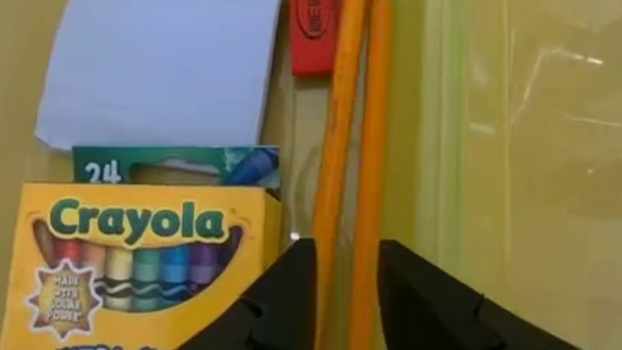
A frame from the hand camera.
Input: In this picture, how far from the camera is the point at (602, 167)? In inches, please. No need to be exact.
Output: 6 in
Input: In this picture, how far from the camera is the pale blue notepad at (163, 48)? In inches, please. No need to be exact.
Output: 6 in
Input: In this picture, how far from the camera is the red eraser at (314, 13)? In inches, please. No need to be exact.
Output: 6 in
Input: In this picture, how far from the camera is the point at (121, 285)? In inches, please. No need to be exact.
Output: 5 in
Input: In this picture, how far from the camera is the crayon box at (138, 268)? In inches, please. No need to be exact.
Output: 5 in
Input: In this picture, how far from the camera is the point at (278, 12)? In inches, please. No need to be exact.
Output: 6 in
